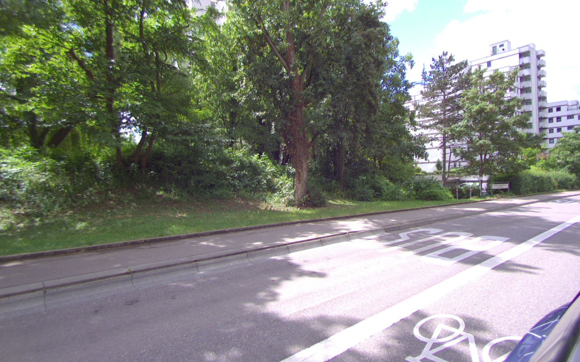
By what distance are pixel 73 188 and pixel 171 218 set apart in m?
4.08

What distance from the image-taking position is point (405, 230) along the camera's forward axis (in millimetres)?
9032

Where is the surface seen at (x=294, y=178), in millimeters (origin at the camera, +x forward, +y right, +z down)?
(14906, 193, -121)

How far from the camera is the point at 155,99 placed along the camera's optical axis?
34.9 ft

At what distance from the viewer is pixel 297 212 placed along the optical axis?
430 inches

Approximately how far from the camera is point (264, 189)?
14.6 metres

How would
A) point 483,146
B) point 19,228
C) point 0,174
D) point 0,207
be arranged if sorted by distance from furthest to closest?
point 483,146, point 0,174, point 0,207, point 19,228

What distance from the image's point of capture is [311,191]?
13.4 m

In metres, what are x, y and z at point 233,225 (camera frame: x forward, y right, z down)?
(8.13, -1.46, 1.11)

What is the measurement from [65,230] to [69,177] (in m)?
4.73

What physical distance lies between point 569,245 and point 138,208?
11.8m

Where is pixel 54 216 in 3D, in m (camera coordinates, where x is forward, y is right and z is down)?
(9.16, -6.91, 1.01)

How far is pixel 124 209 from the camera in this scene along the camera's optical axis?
33.7 feet

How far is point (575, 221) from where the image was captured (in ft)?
35.7

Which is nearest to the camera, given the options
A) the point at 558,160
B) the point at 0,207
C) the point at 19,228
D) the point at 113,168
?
the point at 19,228

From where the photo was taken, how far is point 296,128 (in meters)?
13.3

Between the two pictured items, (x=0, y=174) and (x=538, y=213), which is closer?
(x=0, y=174)

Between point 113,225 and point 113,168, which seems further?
point 113,168

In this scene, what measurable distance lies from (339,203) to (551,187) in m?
27.8

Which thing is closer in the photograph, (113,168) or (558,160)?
(113,168)

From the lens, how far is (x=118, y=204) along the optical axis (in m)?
10.6

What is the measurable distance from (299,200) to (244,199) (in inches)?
93.3

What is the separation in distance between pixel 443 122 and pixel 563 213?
1459 cm
